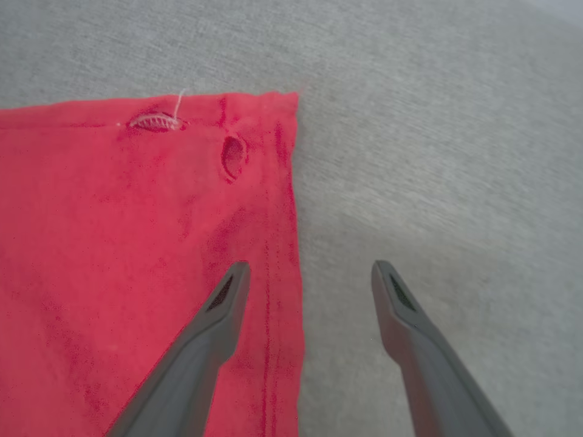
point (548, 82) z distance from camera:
7.2 inches
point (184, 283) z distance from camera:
5.3 inches
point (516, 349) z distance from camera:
5.8 inches
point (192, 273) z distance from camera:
5.3 inches
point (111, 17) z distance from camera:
6.5 inches
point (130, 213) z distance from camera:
5.4 inches
